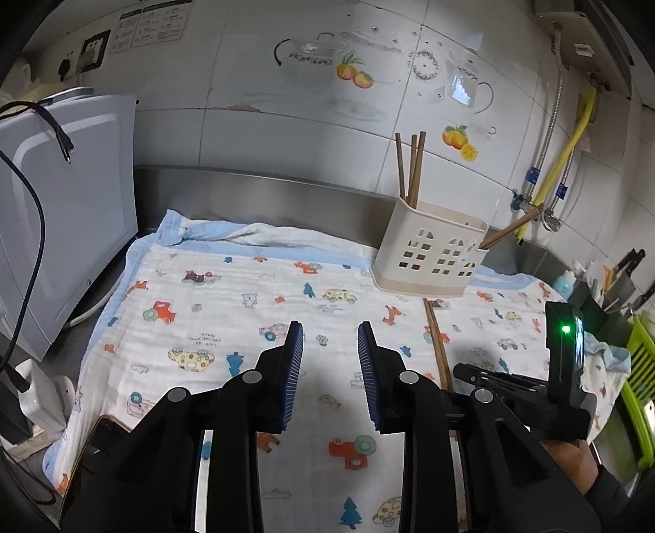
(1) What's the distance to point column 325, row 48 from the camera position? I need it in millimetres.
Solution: 300 mm.
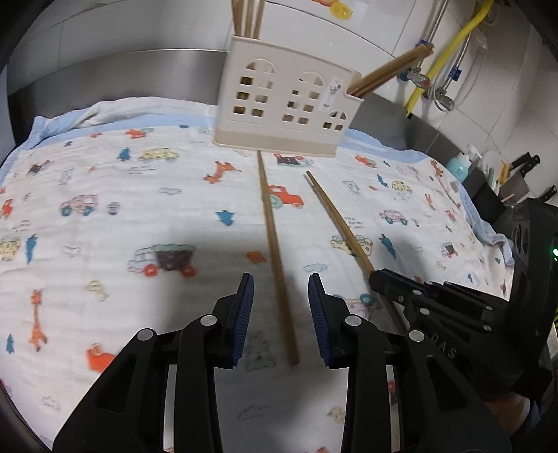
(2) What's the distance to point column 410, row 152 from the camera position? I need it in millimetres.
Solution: 491 mm.
